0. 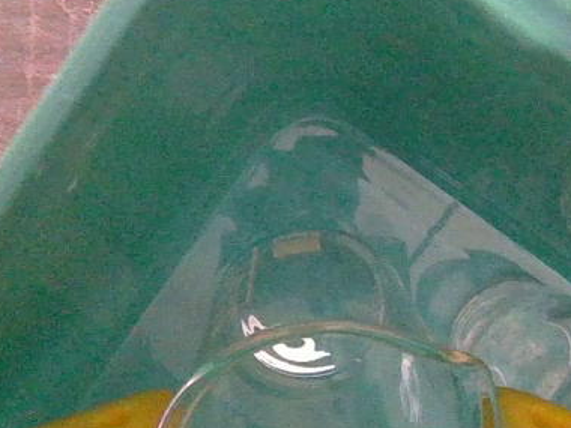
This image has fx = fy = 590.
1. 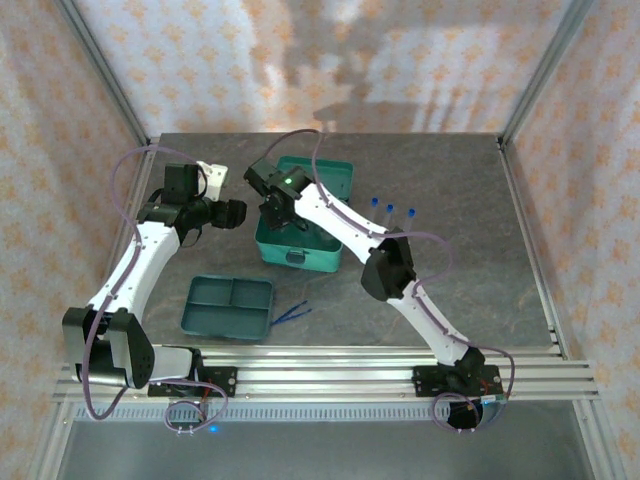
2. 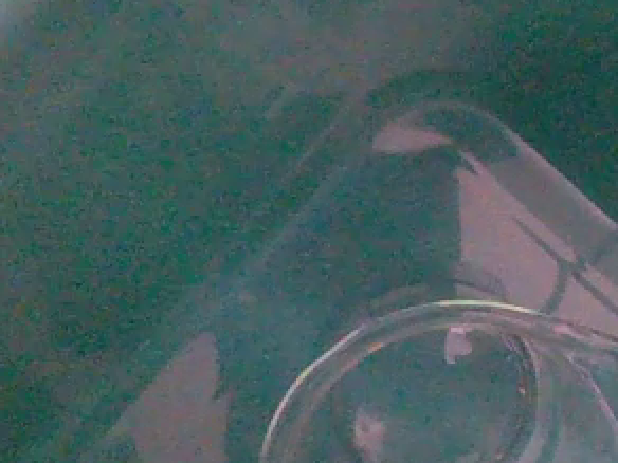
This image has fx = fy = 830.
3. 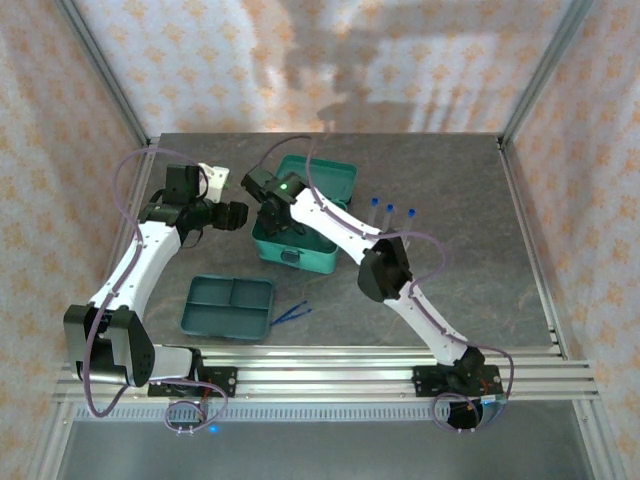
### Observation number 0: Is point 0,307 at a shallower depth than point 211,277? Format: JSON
{"answer": true}

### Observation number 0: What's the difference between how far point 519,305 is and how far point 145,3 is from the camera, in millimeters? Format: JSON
{"answer_mm": 103}

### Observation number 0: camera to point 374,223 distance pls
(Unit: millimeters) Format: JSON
{"answer_mm": 165}

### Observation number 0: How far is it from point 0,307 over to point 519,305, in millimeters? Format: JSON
{"answer_mm": 131}

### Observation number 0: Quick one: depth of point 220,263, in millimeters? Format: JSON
{"answer_mm": 170}

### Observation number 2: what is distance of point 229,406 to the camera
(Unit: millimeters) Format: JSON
{"answer_mm": 160}

